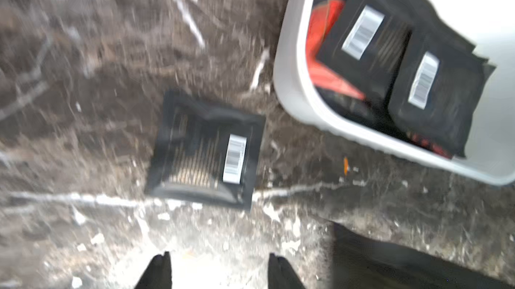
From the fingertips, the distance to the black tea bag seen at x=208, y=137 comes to 116 millimetres.
